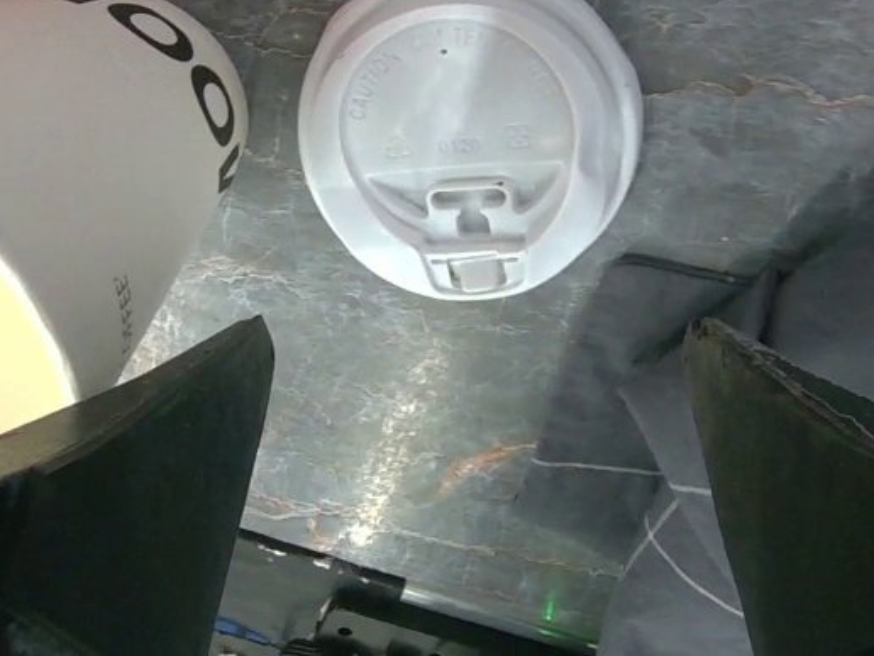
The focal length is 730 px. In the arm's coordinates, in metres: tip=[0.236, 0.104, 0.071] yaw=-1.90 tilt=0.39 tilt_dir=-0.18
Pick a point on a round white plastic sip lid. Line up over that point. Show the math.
Round white plastic sip lid: pixel (470, 105)
Where the gripper would land: (490, 224)
Offset right in the picture ≈ -0.005 m
Offset up in the picture ≈ 0.032 m
Picture right, in the arm's axes = (cos(yaw), sin(yaw)) = (cos(-1.90), sin(-1.90)) = (-0.323, -0.946)
Picture up, in the arm's axes = (-sin(yaw), cos(yaw)) = (0.946, -0.323)
Move = offset right · picture right + offset up · picture up = -0.005 · (-0.323, -0.946) + 0.032 · (0.946, -0.323) = (0.032, -0.006) m
New position = tip + move = (0.236, 0.104) + (0.032, -0.006) = (0.268, 0.098) m
Length of the move = √(0.032² + (-0.006)²) = 0.033 m
Lined up before the move (within 0.02 m)? 0.033 ≥ 0.02, so no
